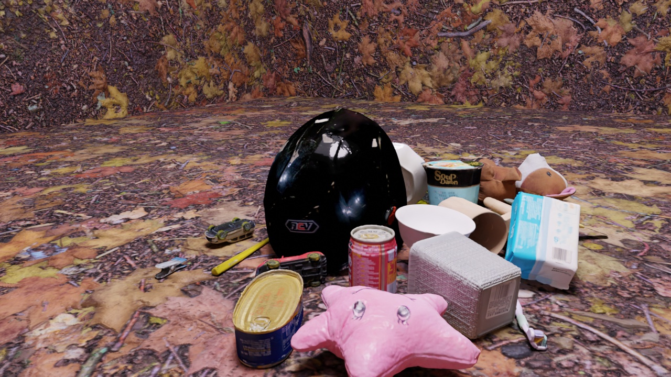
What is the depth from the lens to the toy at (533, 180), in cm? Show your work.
Edge pixels: (479, 191), (575, 189)
Real size across the view ≈ 20.1 cm
Size in pixels = √((575 − 479)² + (191 − 189)²) = 96 px
Focal length ≈ 480 px
Depth = focal length × real size ÷ size in pixels = 480 × 20.1 ÷ 96 = 100.5 cm
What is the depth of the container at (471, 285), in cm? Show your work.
Edge pixels: (409, 254), (515, 317)
Real size across the view ≈ 15.6 cm
Size in pixels = √((515 − 409)² + (317 − 254)²) = 123 px
Depth = focal length × real size ÷ size in pixels = 480 × 15.6 ÷ 123 = 60.9 cm
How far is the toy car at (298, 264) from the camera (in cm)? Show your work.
Edge pixels: (256, 269), (326, 268)
Real size across the view ≈ 10.2 cm
Size in pixels = √((326 − 256)² + (269 − 268)²) = 70 px
Depth = focal length × real size ÷ size in pixels = 480 × 10.2 ÷ 70 = 69.9 cm
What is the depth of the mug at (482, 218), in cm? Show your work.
Edge pixels: (438, 205), (510, 217)
Real size across the view ≈ 12.2 cm
Size in pixels = √((510 − 438)² + (217 − 205)²) = 73 px
Depth = focal length × real size ÷ size in pixels = 480 × 12.2 ÷ 73 = 80.2 cm
